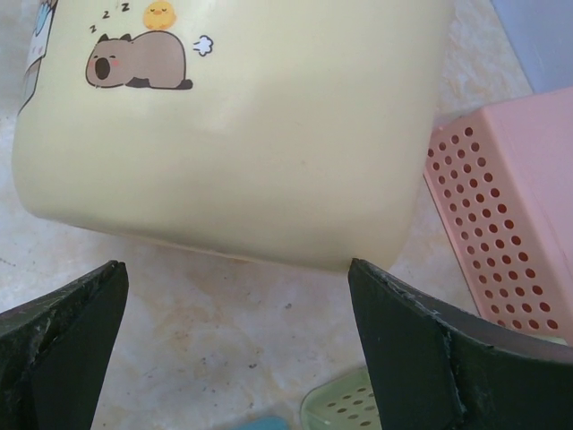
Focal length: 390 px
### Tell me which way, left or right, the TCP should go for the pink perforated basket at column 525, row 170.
right

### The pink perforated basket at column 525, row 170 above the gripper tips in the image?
yes

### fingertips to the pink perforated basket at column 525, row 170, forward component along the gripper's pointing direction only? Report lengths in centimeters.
16.1 cm

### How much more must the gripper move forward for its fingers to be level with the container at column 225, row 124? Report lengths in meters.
0.021 m

